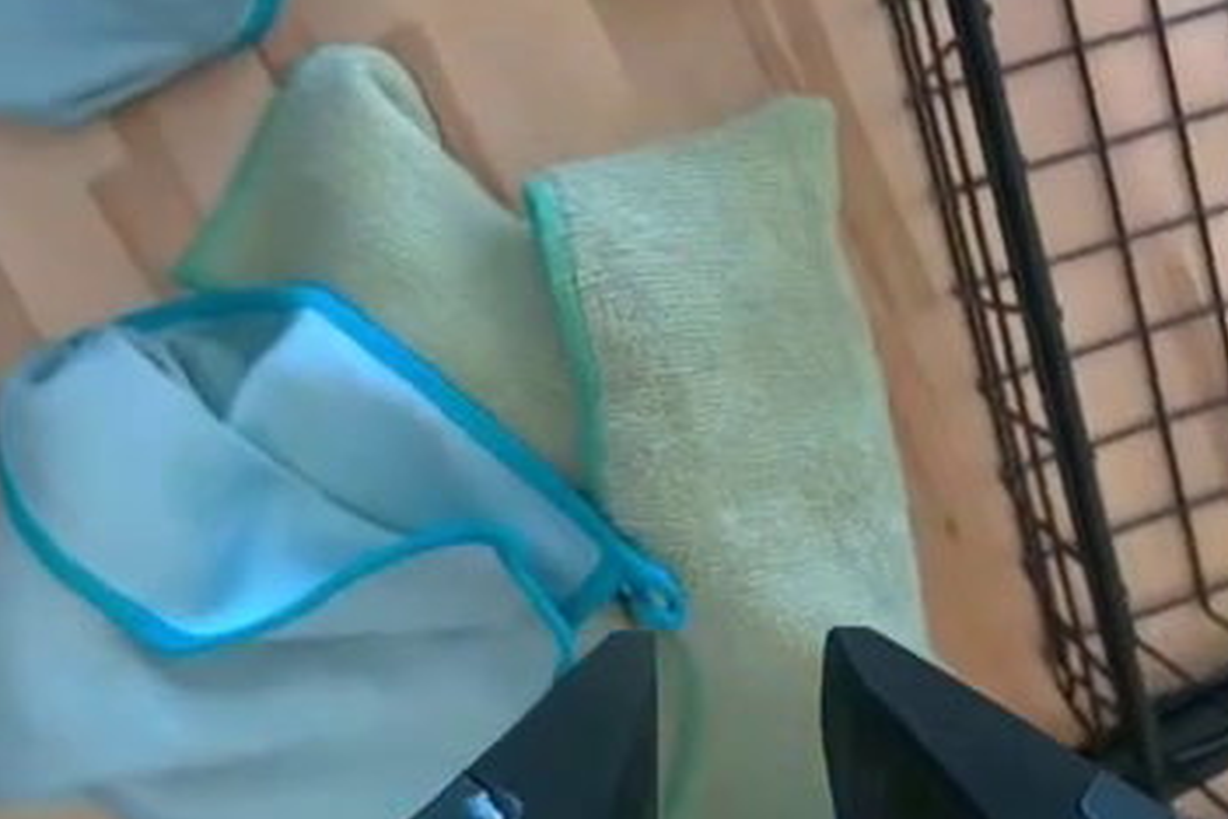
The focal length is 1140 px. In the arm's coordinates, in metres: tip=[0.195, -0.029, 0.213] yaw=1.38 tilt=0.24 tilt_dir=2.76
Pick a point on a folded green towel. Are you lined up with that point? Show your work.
Folded green towel: at (718, 400)
Spot straight below the gripper: (673, 494)
Error right in the image ≈ 0.011 m
Error up in the image ≈ 0.021 m
Image right, in the arm's axes = (cos(yaw), sin(yaw)) = (cos(1.38), sin(1.38)) = (0.190, 0.982)
Image up, in the arm's axes = (-sin(yaw), cos(yaw)) = (-0.982, 0.190)
Move = error right × image right + error up × image up = 0.011 × (0.190, 0.982) + 0.021 × (-0.982, 0.190) = (-0.019, 0.015) m
Target = tip + move = (0.195, -0.029) + (-0.019, 0.015) = (0.176, -0.014) m
Length of the move = √((-0.019)² + 0.015²) = 0.024 m
Lined up (within 0.02 m)? 0.024 ≥ 0.02, so no
